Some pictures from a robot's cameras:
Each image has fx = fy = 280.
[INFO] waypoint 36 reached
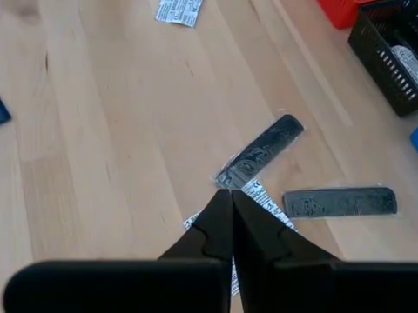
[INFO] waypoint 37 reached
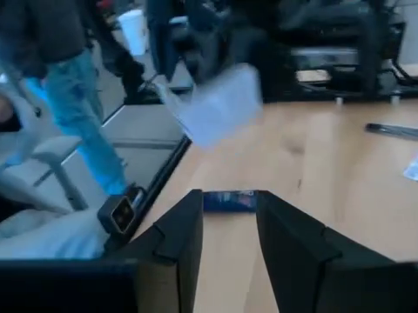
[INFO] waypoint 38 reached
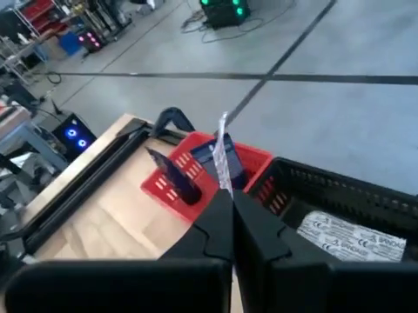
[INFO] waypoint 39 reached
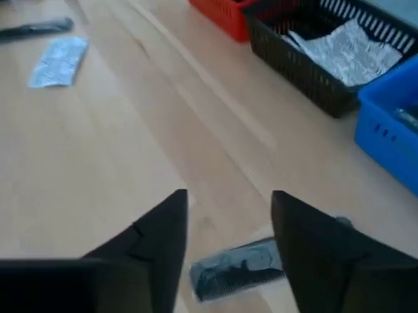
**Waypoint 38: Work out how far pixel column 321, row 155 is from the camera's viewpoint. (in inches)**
55.2 inches

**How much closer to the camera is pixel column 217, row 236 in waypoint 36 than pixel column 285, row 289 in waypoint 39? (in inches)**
5.0 inches

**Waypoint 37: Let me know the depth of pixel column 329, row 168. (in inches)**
18.4 inches

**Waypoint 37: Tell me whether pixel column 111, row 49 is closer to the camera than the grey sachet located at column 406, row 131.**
No

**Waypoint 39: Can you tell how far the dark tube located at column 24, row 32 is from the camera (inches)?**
15.3 inches

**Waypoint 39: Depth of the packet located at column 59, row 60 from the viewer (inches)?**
13.7 inches

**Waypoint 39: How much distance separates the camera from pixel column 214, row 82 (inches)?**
12.4 inches

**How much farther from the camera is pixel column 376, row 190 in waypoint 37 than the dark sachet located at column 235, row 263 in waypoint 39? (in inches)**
8.1 inches

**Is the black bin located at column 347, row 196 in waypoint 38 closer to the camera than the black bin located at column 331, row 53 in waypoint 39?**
Yes

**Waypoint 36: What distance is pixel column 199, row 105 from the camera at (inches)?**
13.1 inches

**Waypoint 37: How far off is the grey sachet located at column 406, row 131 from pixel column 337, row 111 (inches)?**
5.4 inches

